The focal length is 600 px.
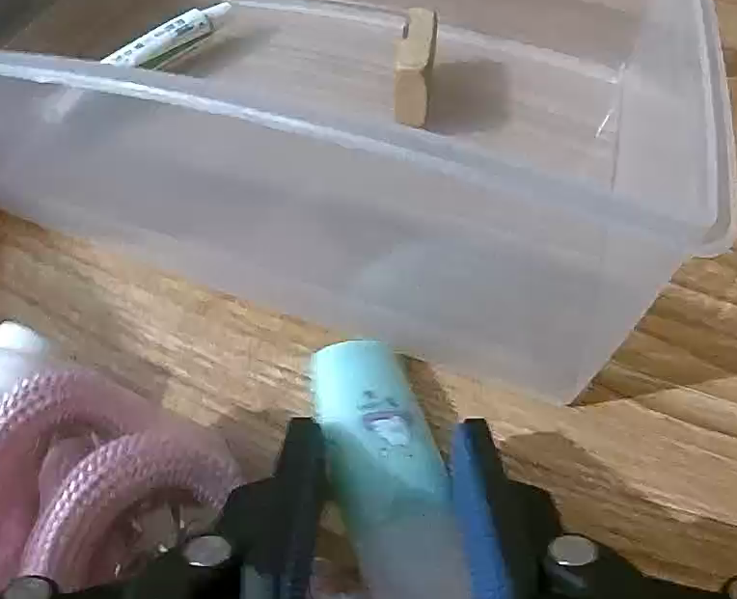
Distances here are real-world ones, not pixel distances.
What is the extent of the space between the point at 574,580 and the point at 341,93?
0.180m

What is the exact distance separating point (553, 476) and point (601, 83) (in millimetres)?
155

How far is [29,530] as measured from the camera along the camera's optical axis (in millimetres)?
90

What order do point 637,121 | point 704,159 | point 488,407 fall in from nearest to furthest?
point 704,159, point 488,407, point 637,121

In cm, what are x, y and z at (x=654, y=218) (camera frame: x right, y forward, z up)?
(4.1, 7.8, 1.2)

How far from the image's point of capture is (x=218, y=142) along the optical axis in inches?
4.02

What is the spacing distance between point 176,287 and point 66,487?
0.078 metres

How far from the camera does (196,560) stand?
0.074 metres

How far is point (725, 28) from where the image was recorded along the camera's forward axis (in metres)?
0.240

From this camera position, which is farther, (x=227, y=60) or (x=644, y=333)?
(x=227, y=60)

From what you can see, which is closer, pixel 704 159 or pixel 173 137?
pixel 704 159

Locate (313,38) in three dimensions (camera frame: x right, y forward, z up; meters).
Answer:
(-0.023, 0.227, 0.107)

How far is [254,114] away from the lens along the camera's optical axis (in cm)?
9.1

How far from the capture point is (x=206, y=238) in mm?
138

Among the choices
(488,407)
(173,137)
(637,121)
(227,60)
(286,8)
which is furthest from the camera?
(286,8)

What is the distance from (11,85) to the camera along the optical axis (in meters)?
0.110

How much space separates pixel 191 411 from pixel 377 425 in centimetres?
5.0

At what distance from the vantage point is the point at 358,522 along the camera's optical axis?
0.113 m

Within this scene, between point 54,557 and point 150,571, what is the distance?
0.032 metres

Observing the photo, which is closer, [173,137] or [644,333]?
[173,137]

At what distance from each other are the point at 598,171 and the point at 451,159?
0.386ft

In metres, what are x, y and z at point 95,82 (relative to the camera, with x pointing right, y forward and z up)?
(-0.051, 0.098, 0.041)

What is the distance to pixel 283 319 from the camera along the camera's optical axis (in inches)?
6.16
